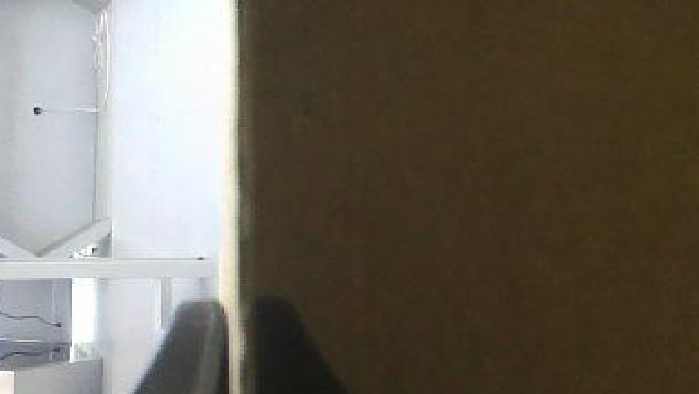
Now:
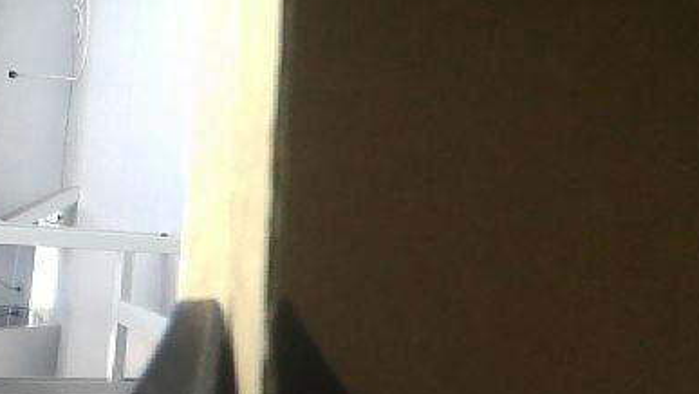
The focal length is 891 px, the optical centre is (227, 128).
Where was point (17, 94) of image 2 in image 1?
[43, 130]
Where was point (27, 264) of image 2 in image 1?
[66, 298]
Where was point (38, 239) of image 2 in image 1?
[74, 272]
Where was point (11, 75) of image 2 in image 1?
[36, 111]
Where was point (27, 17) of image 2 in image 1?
[48, 52]
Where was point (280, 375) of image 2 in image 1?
on the gripper
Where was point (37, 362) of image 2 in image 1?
out of view
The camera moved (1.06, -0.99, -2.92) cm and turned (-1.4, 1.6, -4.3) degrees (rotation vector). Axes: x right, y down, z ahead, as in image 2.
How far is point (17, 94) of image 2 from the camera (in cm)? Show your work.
Same point in image 1: (43, 130)
Lens distortion: small
Without the rotation = (43, 130) rotated by (1.4, -1.6, 4.3) degrees = (18, 93)
Disparity in x = 18 - 17 = 1 px, too small to triangulate
Depth ≈ 524.8 cm
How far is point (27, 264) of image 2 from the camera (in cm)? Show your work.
Same point in image 1: (66, 298)
Lens distortion: small
Without the rotation = (66, 298) rotated by (1.4, -1.6, 4.3) degrees = (29, 263)
Disparity in x = 29 - 27 = 2 px, too small to triangulate
Depth ≈ 547.1 cm
